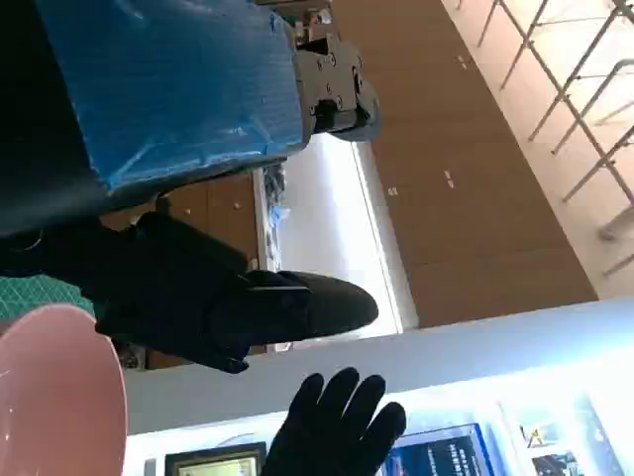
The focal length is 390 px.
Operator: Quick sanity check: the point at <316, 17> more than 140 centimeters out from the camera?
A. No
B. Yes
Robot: B.
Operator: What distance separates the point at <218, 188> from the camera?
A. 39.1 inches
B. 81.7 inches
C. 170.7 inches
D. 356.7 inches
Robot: B.
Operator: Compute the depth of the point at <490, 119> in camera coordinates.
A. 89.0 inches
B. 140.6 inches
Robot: A.
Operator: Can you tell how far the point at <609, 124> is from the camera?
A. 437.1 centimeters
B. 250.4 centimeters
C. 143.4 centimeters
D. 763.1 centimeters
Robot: B.
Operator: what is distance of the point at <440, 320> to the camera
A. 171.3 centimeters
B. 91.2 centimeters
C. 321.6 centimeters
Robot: A.
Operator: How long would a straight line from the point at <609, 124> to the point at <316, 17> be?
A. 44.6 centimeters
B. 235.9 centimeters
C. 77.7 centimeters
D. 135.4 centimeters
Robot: B.
